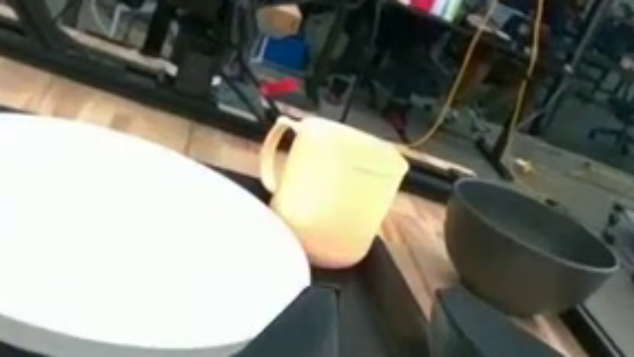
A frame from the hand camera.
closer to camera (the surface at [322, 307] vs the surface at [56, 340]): surface at [322, 307]
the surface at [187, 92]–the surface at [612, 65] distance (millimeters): 4325
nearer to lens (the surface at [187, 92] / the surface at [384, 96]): surface at [187, 92]
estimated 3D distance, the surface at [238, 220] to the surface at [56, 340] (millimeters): 190
